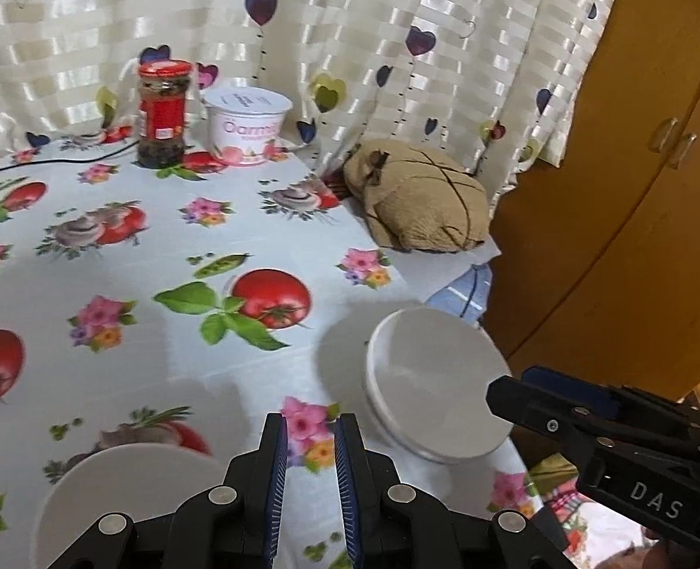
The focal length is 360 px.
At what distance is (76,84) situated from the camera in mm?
345

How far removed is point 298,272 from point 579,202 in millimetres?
766

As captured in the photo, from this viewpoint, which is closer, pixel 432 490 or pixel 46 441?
pixel 46 441

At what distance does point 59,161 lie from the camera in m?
0.360

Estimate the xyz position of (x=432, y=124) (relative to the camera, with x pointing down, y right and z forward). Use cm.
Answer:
(-38.5, 20.3, 78.9)

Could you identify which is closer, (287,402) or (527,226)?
(287,402)

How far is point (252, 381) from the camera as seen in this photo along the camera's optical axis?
0.238 meters

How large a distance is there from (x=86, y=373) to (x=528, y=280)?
38.56 inches

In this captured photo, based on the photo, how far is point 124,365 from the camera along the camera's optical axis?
212mm

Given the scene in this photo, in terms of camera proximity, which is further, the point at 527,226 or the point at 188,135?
the point at 527,226

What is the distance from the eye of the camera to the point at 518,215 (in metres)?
0.885

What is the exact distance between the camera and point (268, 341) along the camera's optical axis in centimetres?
26.5

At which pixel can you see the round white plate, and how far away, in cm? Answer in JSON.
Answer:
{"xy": [122, 498], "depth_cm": 10.4}

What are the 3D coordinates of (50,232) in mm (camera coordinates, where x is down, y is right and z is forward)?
(-66, -299, 272)

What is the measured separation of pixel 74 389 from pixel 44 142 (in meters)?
0.443

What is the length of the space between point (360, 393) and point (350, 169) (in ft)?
1.708

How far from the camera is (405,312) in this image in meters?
0.244

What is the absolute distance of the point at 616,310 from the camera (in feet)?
2.307
